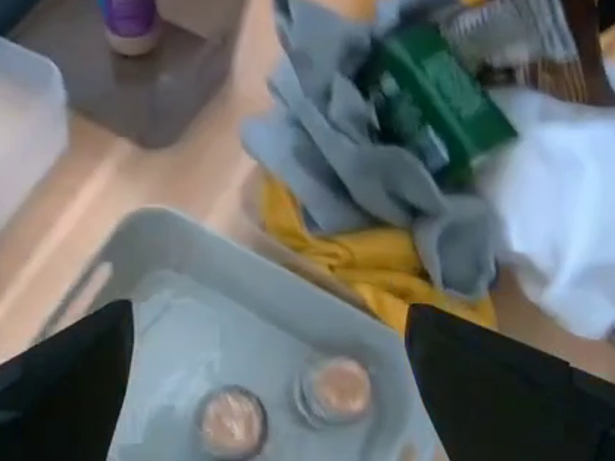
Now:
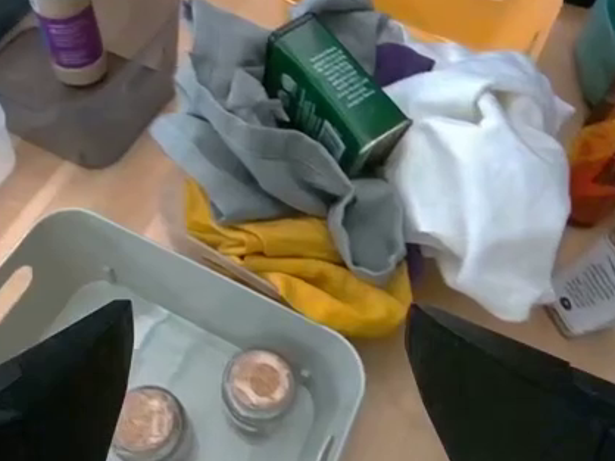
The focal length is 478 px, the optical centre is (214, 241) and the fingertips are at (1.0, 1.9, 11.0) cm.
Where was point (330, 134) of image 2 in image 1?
[431, 144]
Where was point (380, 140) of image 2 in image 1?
[487, 154]
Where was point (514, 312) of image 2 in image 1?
[591, 330]
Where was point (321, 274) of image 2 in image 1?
[407, 288]
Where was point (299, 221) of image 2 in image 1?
[387, 233]
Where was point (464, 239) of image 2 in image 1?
[558, 261]
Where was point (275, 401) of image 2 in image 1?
[355, 406]
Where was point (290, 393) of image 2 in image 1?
[371, 401]
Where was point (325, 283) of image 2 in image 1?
[411, 297]
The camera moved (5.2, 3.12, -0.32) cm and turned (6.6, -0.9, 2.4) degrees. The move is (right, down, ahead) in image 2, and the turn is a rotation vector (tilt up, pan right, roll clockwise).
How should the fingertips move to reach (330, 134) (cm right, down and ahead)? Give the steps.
In image 1: (431, 144)
Lens distortion: small
Corrected for the turn = (431, 144) rotated by (-6.6, 0.9, -2.4) degrees = (433, 191)
Parallax in x = 433 - 330 = 103 px
Pixels from centre = 433 - 214 = 219 px
Depth = (focal length * move right - pixels from centre * move ahead) / parallax = (478 * 5.2 - 219 * (-0.32)) / 103 = (2485.6 - (-70.08)) / 103 = 2555.68 / 103 = 24.8 cm
Right of the camera = (x - centre x) * depth / focal length = (330 - 214) * 24.8 / 478 = 6.0 cm
Down from the camera = (y - centre y) * depth / focal length = (134 - 241) * 24.8 / 478 = -5.6 cm
Offset = (right, down, depth) - fingertips = (6.0, -5.6, 24.8) - (1.0, 1.9, 11.0) = (5.0, -7.5, 13.8) cm
Between the fingers? no
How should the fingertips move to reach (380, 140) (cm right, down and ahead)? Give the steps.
In image 1: (487, 154)
Lens distortion: small
Corrected for the turn = (487, 154) rotated by (-6.6, 0.9, -2.4) degrees = (490, 198)
Parallax in x = 490 - 380 = 110 px
Pixels from centre = 490 - 214 = 276 px
Depth = (focal length * move right - pixels from centre * move ahead) / parallax = (478 * 5.2 - 276 * (-0.32)) / 110 = (2485.6 - (-88.32)) / 110 = 2573.92 / 110 = 23.4 cm
Right of the camera = (x - centre x) * depth / focal length = (380 - 214) * 23.4 / 478 = 8.1 cm
Down from the camera = (y - centre y) * depth / focal length = (140 - 241) * 23.4 / 478 = -4.9 cm
Offset = (right, down, depth) - fingertips = (8.1, -4.9, 23.4) - (1.0, 1.9, 11.0) = (7.1, -6.8, 12.4) cm
Between the fingers? no
